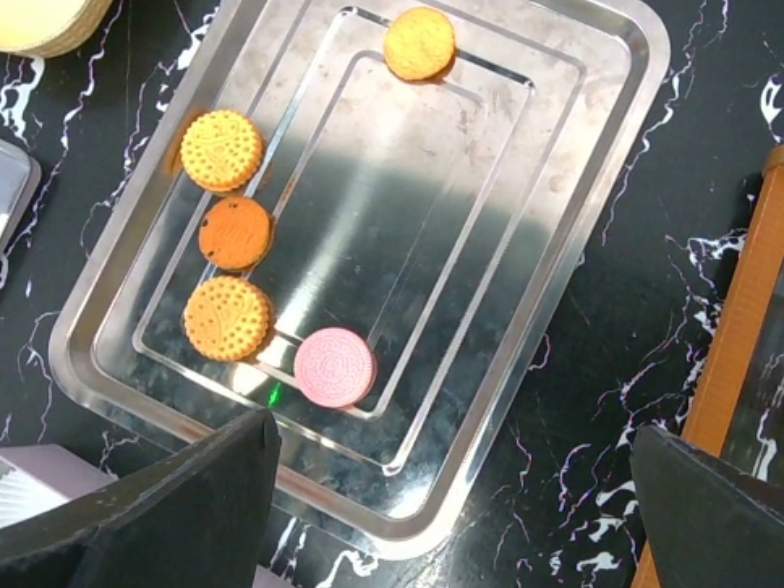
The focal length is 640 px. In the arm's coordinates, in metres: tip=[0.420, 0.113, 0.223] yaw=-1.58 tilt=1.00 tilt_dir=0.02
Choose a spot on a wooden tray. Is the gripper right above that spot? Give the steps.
Wooden tray: at (734, 332)
Where the gripper would land: (472, 439)
Error right in the picture ≈ 0.140 m
Error up in the picture ≈ 0.053 m
Picture right, in the arm's axes = (cos(yaw), sin(yaw)) = (cos(-1.58), sin(-1.58)) = (-0.009, -1.000)
Picture up, in the arm's axes = (-sin(yaw), cos(yaw)) = (1.000, -0.009)
Move = error right · picture right + error up · picture up = 0.140 · (-0.009, -1.000) + 0.053 · (1.000, -0.009) = (0.052, -0.140) m
Goal = tip + move = (0.420, 0.113) + (0.052, -0.140) = (0.472, -0.027) m
Length of the move = √(0.052² + (-0.140)²) = 0.149 m
Lined up (within 0.02 m)? 0.149 ≥ 0.02, so no
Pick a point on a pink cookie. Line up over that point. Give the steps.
Pink cookie: at (332, 366)
Where the gripper would land: (472, 439)
Error right in the picture ≈ -0.077 m
Error up in the picture ≈ 0.040 m
Picture right, in the arm's axes = (cos(yaw), sin(yaw)) = (cos(-1.58), sin(-1.58)) = (-0.009, -1.000)
Picture up, in the arm's axes = (-sin(yaw), cos(yaw)) = (1.000, -0.009)
Move = error right · picture right + error up · picture up = -0.077 · (-0.009, -1.000) + 0.040 · (1.000, -0.009) = (0.041, 0.077) m
Goal = tip + move = (0.420, 0.113) + (0.041, 0.077) = (0.461, 0.190) m
Length of the move = √(0.041² + 0.077²) = 0.087 m
Lined up to begin with (within 0.02 m)? 0.087 ≥ 0.02, so no
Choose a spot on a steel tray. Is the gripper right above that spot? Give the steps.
Steel tray: at (601, 156)
Where the gripper would land: (472, 439)
Error right in the picture ≈ 0.077 m
Error up in the picture ≈ 0.161 m
Picture right, in the arm's axes = (cos(yaw), sin(yaw)) = (cos(-1.58), sin(-1.58)) = (-0.009, -1.000)
Picture up, in the arm's axes = (-sin(yaw), cos(yaw)) = (1.000, -0.009)
Move = error right · picture right + error up · picture up = 0.077 · (-0.009, -1.000) + 0.161 · (1.000, -0.009) = (0.160, -0.078) m
Goal = tip + move = (0.420, 0.113) + (0.160, -0.078) = (0.580, 0.035) m
Length of the move = √(0.160² + (-0.078)²) = 0.178 m
Lined up (within 0.02 m)? 0.178 ≥ 0.02, so no
